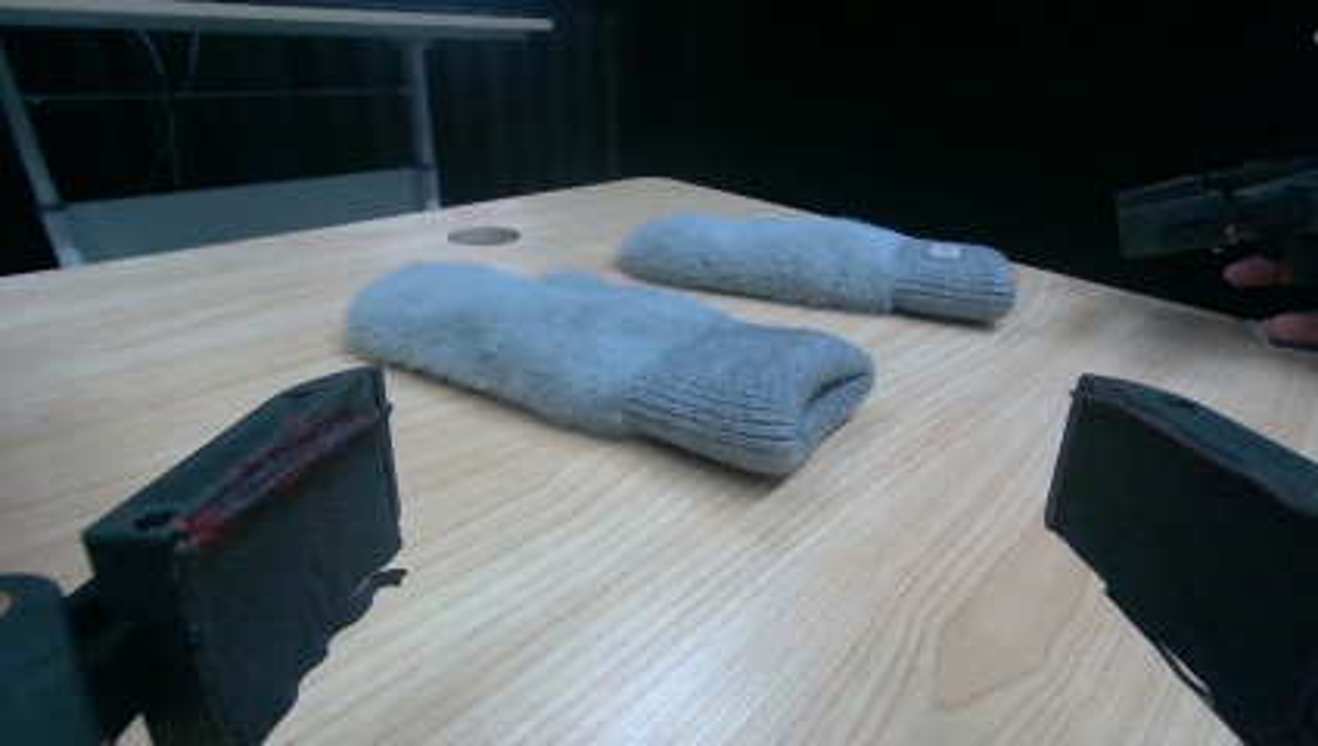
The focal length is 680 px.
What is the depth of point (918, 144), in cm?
65.2
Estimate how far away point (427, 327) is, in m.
0.276
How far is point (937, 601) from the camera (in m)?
0.180
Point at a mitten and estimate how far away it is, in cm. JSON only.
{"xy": [623, 362], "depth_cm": 24.6}
